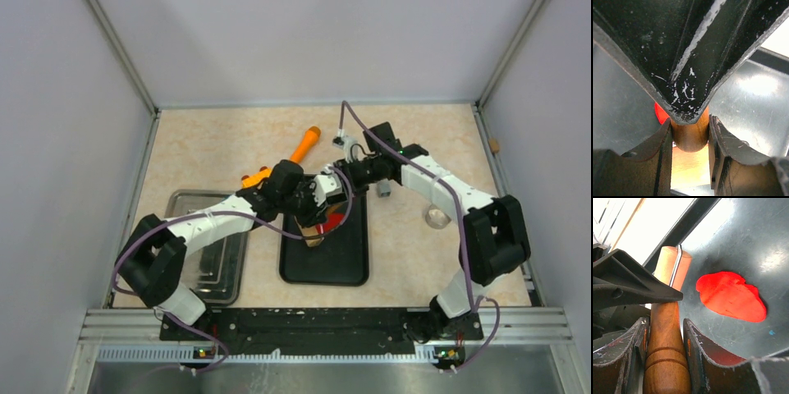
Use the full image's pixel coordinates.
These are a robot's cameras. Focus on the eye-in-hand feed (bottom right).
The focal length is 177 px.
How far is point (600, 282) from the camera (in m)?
0.117
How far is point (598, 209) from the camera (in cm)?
41.3
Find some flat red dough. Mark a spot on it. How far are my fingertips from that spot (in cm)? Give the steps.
Where the fingertips would meet: at (666, 321), depth ~ 14.9 cm
Flat red dough: at (730, 296), depth ~ 24.1 cm
Forward = object depth - fingertip depth = 24.1 - 14.9 = 9.2 cm
Right of the fingertips ~ 8.6 cm
Down from the fingertips ~ -2.2 cm
Straight-line distance = sqrt(forward**2 + right**2 + down**2) = sqrt(9.2**2 + 8.6**2 + (-2.2)**2) = 12.8 cm
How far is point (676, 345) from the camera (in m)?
0.088
